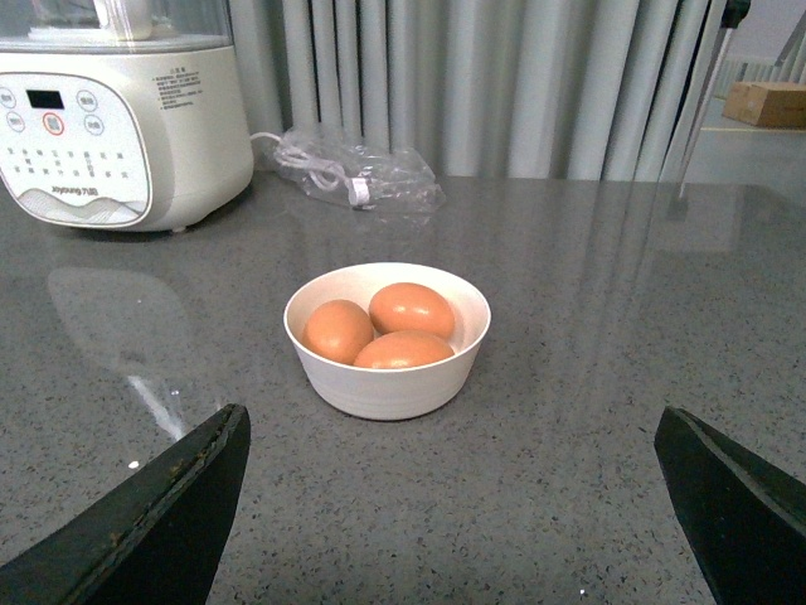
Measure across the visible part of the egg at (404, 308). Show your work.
Real span ≈ 5.5 cm
Edge pixels: (369, 304), (455, 315)
Apparent span = √((455 - 369)² + (315 - 304)²) = 87 px
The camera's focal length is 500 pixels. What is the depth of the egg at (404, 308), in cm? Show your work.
Depth = focal length × real span / apparent span = 500 × 5.5 / 87 = 31.6 cm
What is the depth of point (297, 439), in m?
0.267
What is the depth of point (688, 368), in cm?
32.2
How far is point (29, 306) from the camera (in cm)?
38.6
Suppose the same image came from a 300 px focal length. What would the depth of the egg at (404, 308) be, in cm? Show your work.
Depth = focal length × real span / apparent span = 300 × 5.5 / 87 = 19.0 cm
